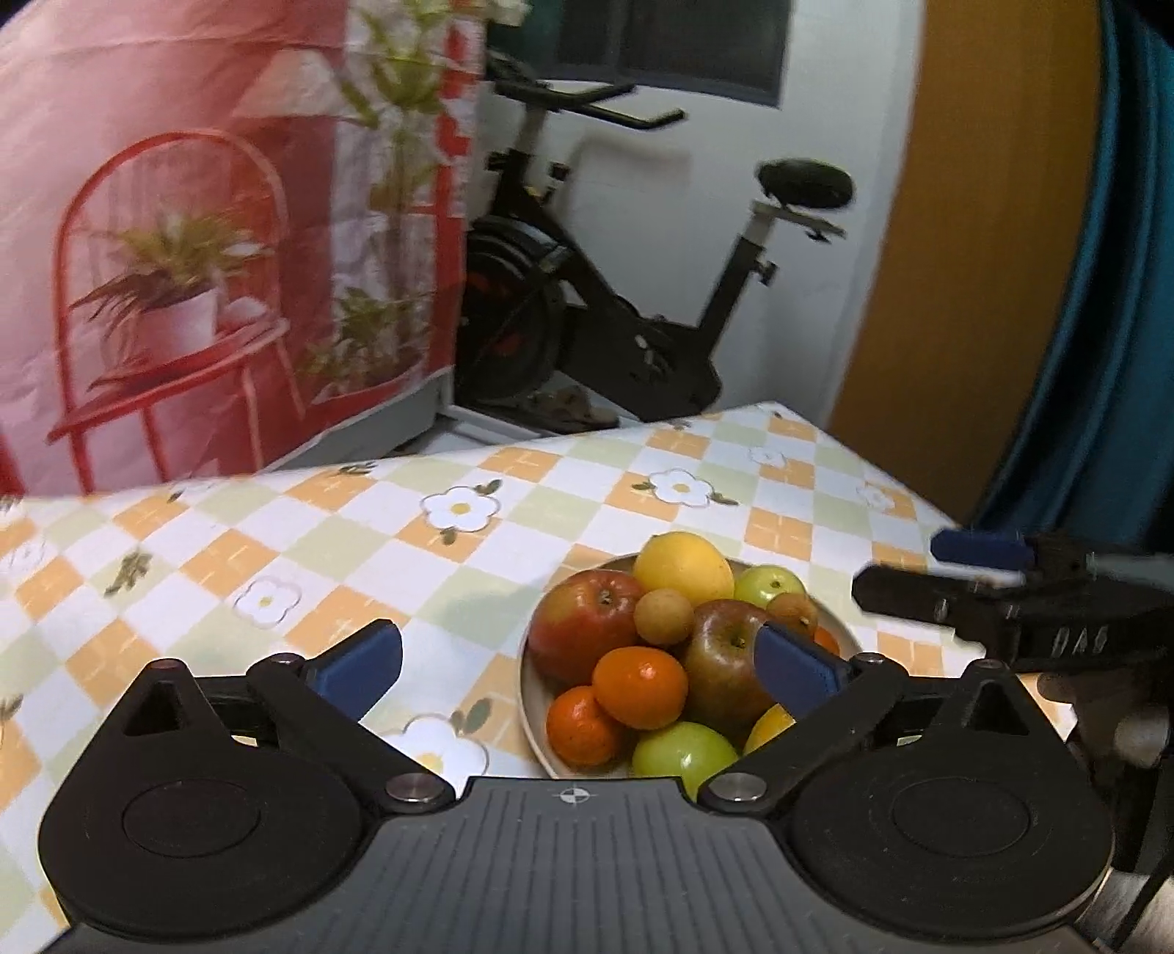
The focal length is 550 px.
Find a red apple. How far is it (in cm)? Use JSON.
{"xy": [582, 624], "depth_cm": 23.0}
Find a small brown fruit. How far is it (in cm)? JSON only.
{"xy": [662, 616], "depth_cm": 22.1}
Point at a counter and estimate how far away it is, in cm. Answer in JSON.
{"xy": [219, 557], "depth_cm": 30.2}
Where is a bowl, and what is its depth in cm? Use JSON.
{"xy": [529, 704], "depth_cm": 22.4}
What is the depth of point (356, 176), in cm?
79.8
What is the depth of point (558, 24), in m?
1.213
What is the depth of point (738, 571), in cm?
31.8
